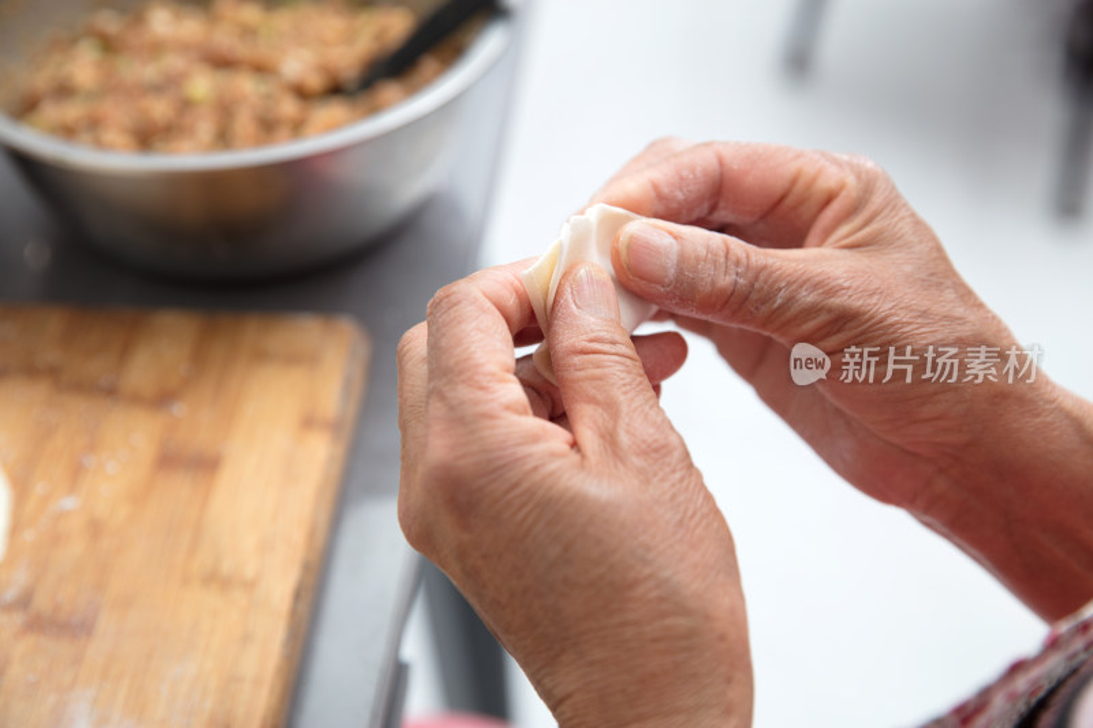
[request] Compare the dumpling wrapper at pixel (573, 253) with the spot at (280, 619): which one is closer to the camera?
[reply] the dumpling wrapper at pixel (573, 253)
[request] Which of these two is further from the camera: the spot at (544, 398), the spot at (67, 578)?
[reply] the spot at (67, 578)
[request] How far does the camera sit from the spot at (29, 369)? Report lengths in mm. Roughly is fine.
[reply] 486mm
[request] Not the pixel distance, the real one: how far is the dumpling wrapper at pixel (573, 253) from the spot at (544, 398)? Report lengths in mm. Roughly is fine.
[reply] 43mm
